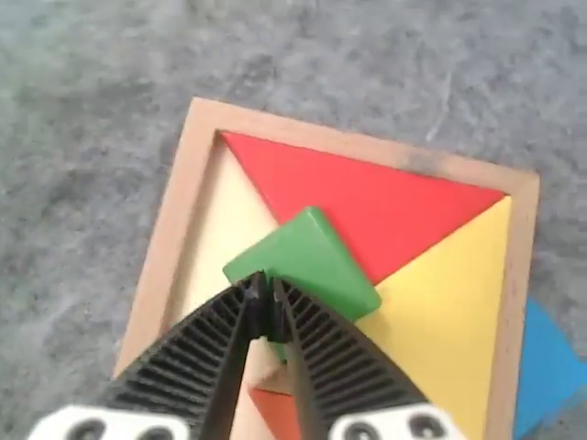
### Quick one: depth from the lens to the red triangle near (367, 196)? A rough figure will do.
13 cm

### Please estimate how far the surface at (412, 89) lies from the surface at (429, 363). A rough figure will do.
10 cm

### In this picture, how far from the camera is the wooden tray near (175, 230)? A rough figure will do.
13 cm

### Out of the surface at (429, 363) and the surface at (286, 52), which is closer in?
the surface at (429, 363)

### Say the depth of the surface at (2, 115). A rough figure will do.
14 cm

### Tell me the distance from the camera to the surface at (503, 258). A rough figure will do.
14 cm

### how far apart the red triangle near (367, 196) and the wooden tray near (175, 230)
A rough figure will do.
6 cm

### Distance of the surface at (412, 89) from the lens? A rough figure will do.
15 cm

